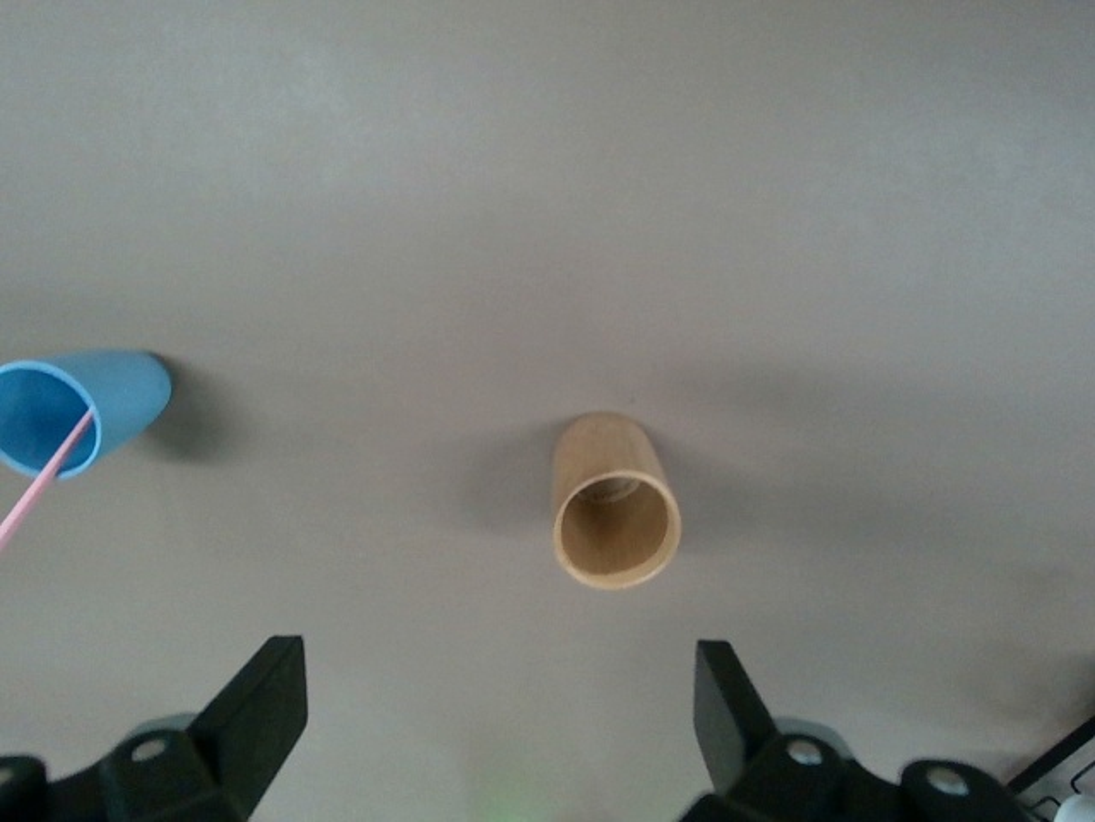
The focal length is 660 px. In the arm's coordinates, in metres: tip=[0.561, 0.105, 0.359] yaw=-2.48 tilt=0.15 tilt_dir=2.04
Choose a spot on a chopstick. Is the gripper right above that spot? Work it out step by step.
Chopstick: at (53, 466)
Where the gripper would land: (545, 370)
Offset right in the picture: about -0.320 m
Offset up in the picture: about -0.042 m
Picture right, in the arm's axes = (cos(yaw), sin(yaw)) = (cos(-2.48), sin(-2.48)) = (-0.789, -0.614)
Picture up, in the arm's axes = (-sin(yaw), cos(yaw)) = (0.614, -0.789)
Move = offset right * picture right + offset up * picture up = -0.320 * (-0.789, -0.614) + (-0.042) * (0.614, -0.789) = (0.227, 0.230) m
Target = tip + move = (0.561, 0.105) + (0.227, 0.230) = (0.788, 0.335) m
Distance to move = sqrt(0.227^2 + 0.230^2) = 0.323 m
Lined up (within 0.02 m)? 0.323 >= 0.02, so no
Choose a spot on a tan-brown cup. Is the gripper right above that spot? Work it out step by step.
Tan-brown cup: at (613, 500)
Where the gripper would land: (545, 370)
Offset right in the picture: about 0.054 m
Offset up in the picture: about -0.105 m
Picture right, in the arm's axes = (cos(yaw), sin(yaw)) = (cos(-2.48), sin(-2.48)) = (-0.789, -0.614)
Picture up, in the arm's axes = (-sin(yaw), cos(yaw)) = (0.614, -0.789)
Move = offset right * picture right + offset up * picture up = 0.054 * (-0.789, -0.614) + (-0.105) * (0.614, -0.789) = (-0.107, 0.050) m
Target = tip + move = (0.561, 0.105) + (-0.107, 0.050) = (0.454, 0.155) m
Distance to move = sqrt((-0.107)^2 + 0.050^2) = 0.118 m
Lined up (within 0.02 m)? 0.118 >= 0.02, so no
